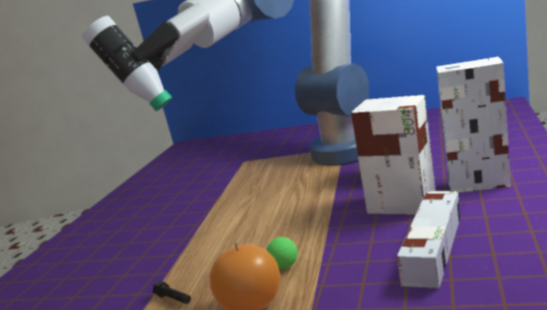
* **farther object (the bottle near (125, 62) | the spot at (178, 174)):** The spot at (178, 174)
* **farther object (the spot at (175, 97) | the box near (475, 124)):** The spot at (175, 97)
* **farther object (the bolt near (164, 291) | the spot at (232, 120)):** The spot at (232, 120)
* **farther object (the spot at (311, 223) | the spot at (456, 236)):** The spot at (311, 223)
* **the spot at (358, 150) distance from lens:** 79.0 centimeters
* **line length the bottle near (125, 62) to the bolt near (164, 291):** 31.1 centimeters
